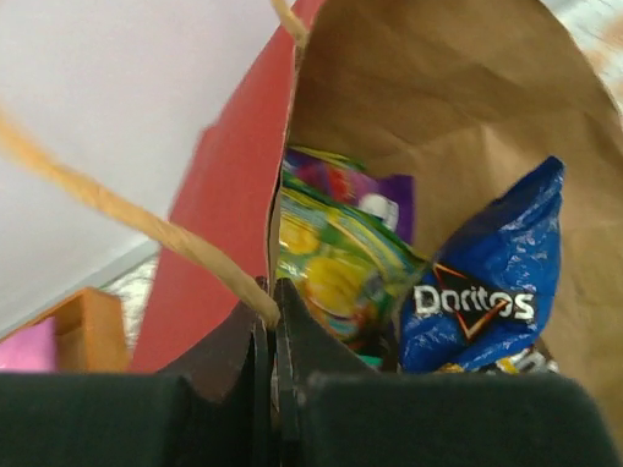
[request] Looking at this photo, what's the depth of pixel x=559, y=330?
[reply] 27.0 cm
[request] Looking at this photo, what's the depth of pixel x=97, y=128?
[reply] 38.4 cm
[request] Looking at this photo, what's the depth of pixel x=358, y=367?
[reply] 8.2 cm
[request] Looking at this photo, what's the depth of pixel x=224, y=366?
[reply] 8.0 cm
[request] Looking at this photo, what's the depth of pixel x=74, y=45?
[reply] 32.3 cm
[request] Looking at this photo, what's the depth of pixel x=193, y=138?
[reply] 42.9 cm
